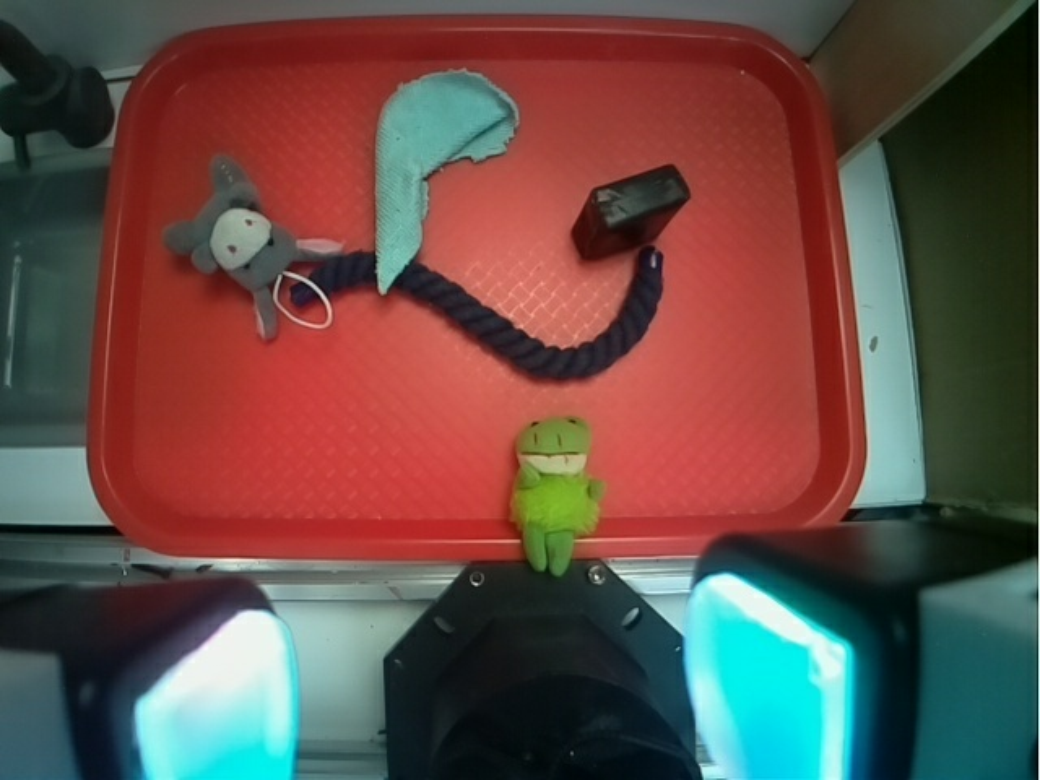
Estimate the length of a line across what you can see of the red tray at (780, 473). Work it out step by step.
Real span ~ 40.2 cm
Opposite edges: (99, 298), (848, 279)
Span in pixels = sqrt((848 - 99)**2 + (298 - 279)**2) = 749 px
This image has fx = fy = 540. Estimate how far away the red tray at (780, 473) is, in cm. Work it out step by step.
Distance from the camera = focal length * real span / span in pixels = 540 * 40.2 / 749 = 29.0 cm
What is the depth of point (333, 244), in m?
0.281
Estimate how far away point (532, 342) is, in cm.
27.9
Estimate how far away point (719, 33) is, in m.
0.292
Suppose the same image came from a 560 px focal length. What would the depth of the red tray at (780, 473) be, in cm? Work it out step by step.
Distance from the camera = focal length * real span / span in pixels = 560 * 40.2 / 749 = 30.1 cm
